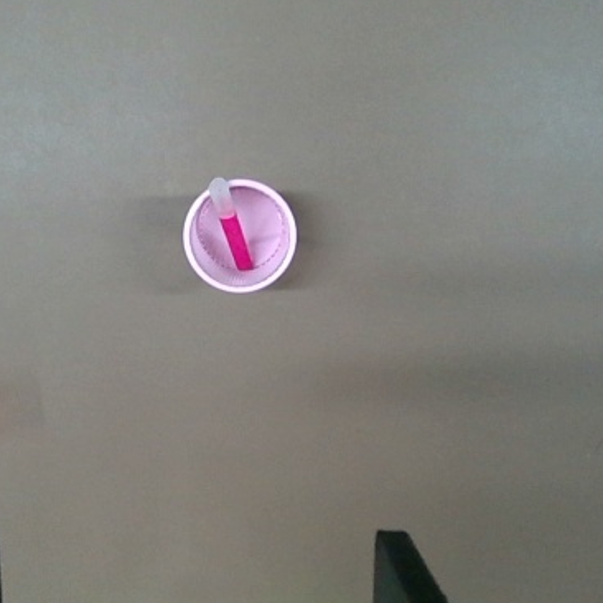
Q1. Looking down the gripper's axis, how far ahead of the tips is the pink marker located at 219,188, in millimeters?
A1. It's 335 mm.

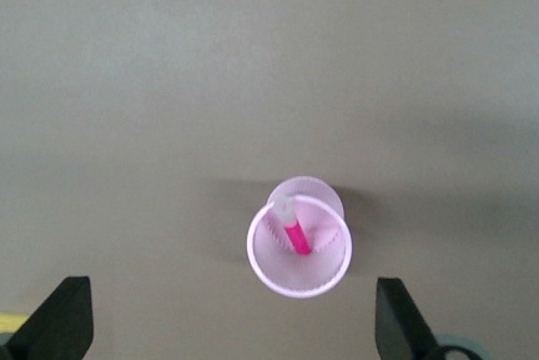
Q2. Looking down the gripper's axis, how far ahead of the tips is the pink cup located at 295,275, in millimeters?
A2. It's 277 mm.

